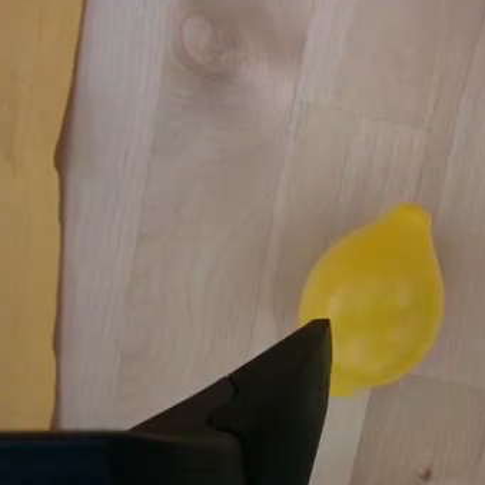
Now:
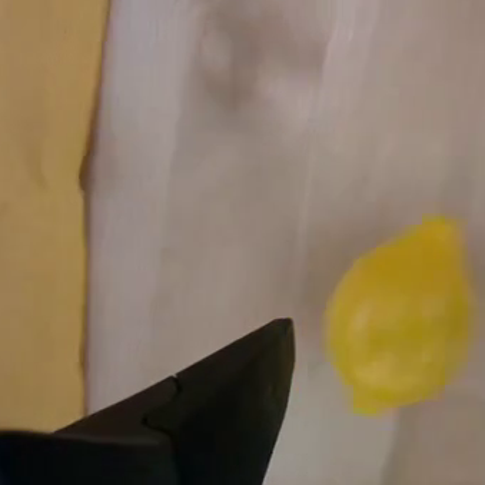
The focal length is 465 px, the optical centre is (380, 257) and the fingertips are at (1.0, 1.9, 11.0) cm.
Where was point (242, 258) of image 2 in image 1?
[219, 243]
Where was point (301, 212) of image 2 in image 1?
[278, 199]
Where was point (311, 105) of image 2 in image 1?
[290, 93]
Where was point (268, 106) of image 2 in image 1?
[247, 93]
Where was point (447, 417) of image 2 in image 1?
[417, 400]
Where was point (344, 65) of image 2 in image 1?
[323, 52]
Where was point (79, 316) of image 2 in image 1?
[53, 297]
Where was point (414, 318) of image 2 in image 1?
[386, 302]
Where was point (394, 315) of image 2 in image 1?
[368, 299]
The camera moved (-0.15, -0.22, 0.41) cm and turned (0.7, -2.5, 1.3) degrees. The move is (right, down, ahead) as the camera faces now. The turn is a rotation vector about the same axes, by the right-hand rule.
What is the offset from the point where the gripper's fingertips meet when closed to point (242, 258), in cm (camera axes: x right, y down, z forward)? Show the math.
Match in image 1: (219, 243)
Lens distortion: small
Corrected for the turn = (219, 243) rotated by (-0.7, 2.5, -1.3) degrees = (241, 252)
Disparity in y = 252 − 258 = -6 px, too small to triangulate
Depth by eye ≈ 14.3 cm
Right of the camera = (x − centre x) × depth / focal length = (242 − 380) × 14.3 / 465 = -4.2 cm
Down from the camera = (y − centre y) × depth / focal length = (258 − 257) × 14.3 / 465 = 0.0 cm
Offset = (right, down, depth) − fingertips = (-4.2, 0.0, 14.3) − (1.0, 1.9, 11.0) = (-5.2, -1.9, 3.3) cm
Between the fingers? no
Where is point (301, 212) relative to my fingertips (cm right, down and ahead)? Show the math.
Match in image 1: (278, 199)
Lens distortion: small
Corrected for the turn = (278, 199) rotated by (-0.7, 2.5, -1.3) degrees = (298, 207)
Disparity in y = 207 − 212 = -5 px, too small to triangulate
Depth by eye ≈ 13.9 cm
Right of the camera = (x − centre x) × depth / focal length = (301 − 380) × 13.9 / 465 = -2.4 cm
Down from the camera = (y − centre y) × depth / focal length = (212 − 257) × 13.9 / 465 = -1.3 cm
Offset = (right, down, depth) − fingertips = (-2.4, -1.3, 13.9) − (1.0, 1.9, 11.0) = (-3.4, -3.2, 2.9) cm
Between the fingers? no
